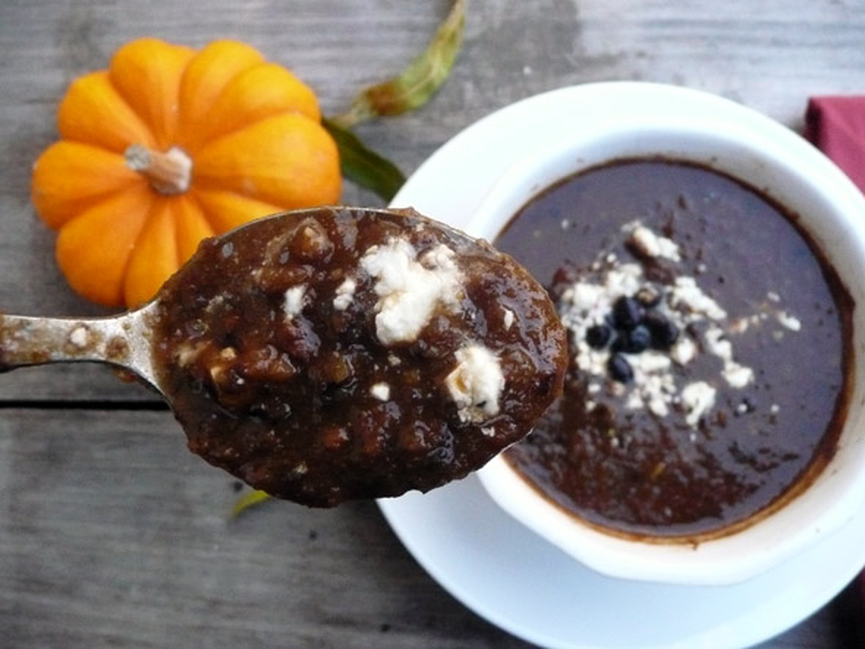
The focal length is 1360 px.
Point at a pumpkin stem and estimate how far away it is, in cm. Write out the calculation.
Position in the image: (162, 167)
Edges: (125, 153), (189, 179)
Size in the image = √((189 - 125)² + (179 - 153)²) = 69 px
True size ≈ 1.7 cm
Depth = focal length × true size / size in the image = 1360 × 1.7 / 69 = 33.5 cm
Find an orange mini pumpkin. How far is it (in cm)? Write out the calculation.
Position in the image: (176, 161)
Edges: (50, 226), (311, 91)
Size in the image = √((311 - 50)² + (226 - 91)²) = 294 px
True size ≈ 7.2 cm
Depth = focal length × true size / size in the image = 1360 × 7.2 / 294 = 33.3 cm
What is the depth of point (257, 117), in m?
0.33
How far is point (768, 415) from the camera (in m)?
0.30
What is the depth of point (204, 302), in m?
0.26
